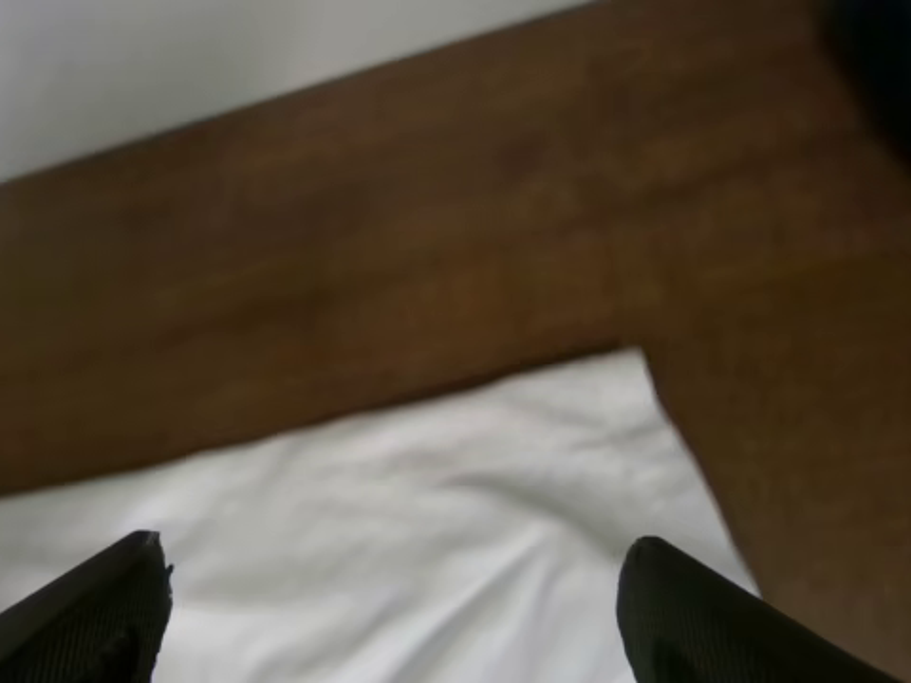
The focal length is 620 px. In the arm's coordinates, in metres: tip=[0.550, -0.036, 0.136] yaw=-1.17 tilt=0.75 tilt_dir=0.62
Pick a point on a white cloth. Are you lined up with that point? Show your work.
White cloth: at (395, 541)
Where the gripper would land if lowered straight down: (468, 546)
Gap right in the picture ~ -0.027 m
Gap up in the picture ~ 0.001 m
Picture right, in the arm's axes = (cos(yaw), sin(yaw)) = (cos(-1.17), sin(-1.17)) = (0.390, -0.921)
Picture up, in the arm's axes = (-sin(yaw), cos(yaw)) = (0.921, 0.390)
Move = gap right * picture right + gap up * picture up = -0.027 * (0.390, -0.921) + 0.001 * (0.921, 0.390) = (-0.010, 0.025) m
Goal = tip + move = (0.550, -0.036) + (-0.010, 0.025) = (0.540, -0.011) m
Length of the move = sqrt((-0.010)**2 + 0.025**2) = 0.027 m
Lined up (within 0.02 m)? 0.027 >= 0.02, so no
